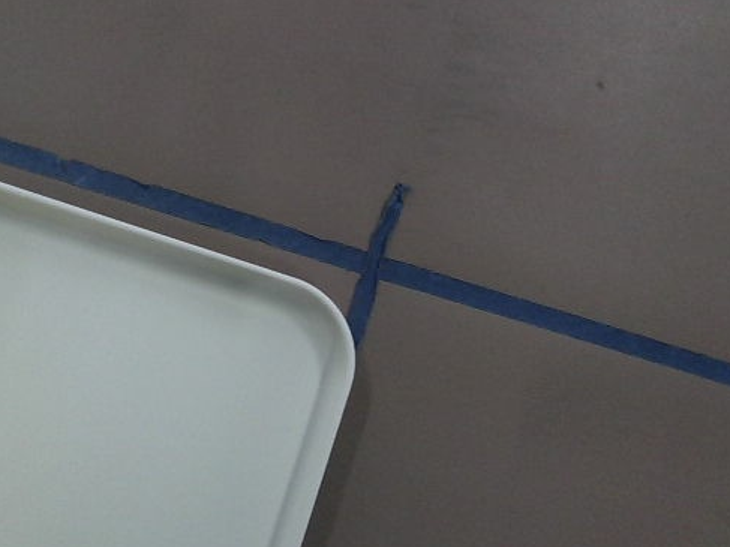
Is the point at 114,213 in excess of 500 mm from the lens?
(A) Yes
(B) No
(B) No
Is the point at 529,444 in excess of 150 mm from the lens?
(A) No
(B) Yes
(B) Yes
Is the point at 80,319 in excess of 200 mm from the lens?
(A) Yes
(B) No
(A) Yes
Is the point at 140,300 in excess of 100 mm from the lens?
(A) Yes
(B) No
(A) Yes
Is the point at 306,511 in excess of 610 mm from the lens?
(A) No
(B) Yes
(A) No
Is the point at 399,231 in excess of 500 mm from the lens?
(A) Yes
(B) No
(B) No
